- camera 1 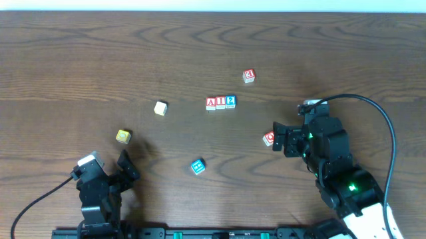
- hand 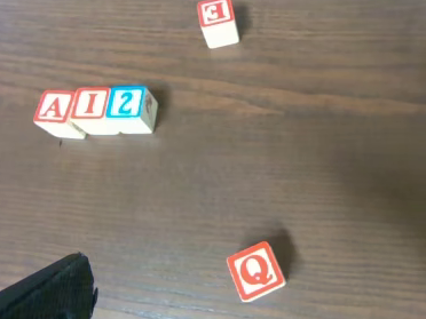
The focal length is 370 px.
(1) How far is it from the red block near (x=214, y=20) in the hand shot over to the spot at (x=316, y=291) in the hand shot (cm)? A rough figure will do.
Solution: 24 cm
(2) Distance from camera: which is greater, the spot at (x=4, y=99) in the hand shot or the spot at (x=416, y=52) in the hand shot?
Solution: the spot at (x=4, y=99) in the hand shot
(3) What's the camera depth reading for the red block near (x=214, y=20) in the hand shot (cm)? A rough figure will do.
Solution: 32 cm
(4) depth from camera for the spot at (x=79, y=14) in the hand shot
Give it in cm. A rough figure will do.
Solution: 40 cm
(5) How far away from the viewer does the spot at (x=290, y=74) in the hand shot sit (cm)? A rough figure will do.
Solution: 32 cm
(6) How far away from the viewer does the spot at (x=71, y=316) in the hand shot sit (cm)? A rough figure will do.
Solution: 10 cm
